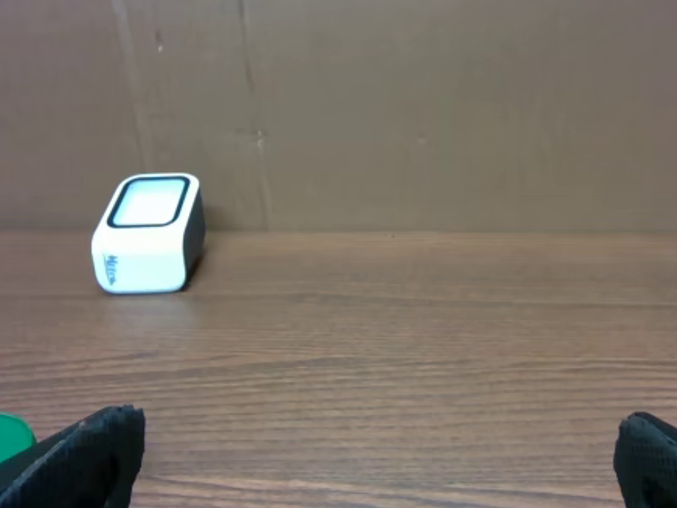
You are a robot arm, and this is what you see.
Prompt: Which object, the surface at [570, 406] or the scanner seen at [149, 233], has more distance to the camera?
Response: the scanner seen at [149, 233]

Prompt: Please report the distance between the lens and the surface at [148, 468]. Report lengths in centimetres. A rough figure will do.
Response: 32 cm

Prompt: How far does the camera sit from the surface at [284, 384] (centimetres)? A rough figure will do.
Response: 38 cm

Prompt: how much farther is the surface at [281, 28] compared to the surface at [364, 379]
Report lengths in centimetres. A rough figure will do.
Response: 16 cm

Prompt: Depth estimate for the surface at [328, 170], please. Report lengths in centimetres. A rough figure will do.
Response: 61 cm

